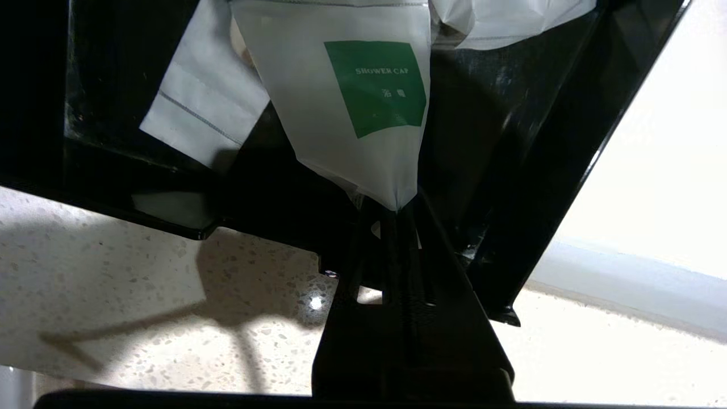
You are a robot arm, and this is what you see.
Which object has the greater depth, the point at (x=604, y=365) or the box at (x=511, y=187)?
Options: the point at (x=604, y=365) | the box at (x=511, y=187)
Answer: the point at (x=604, y=365)
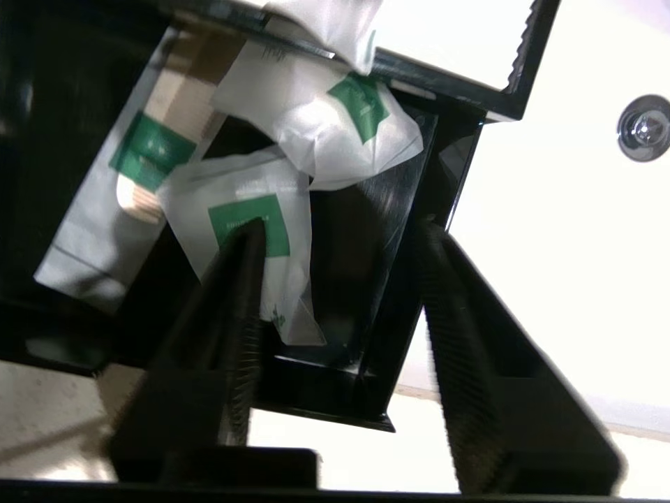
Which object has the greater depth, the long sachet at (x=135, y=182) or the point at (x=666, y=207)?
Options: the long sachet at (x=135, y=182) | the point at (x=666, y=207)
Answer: the point at (x=666, y=207)
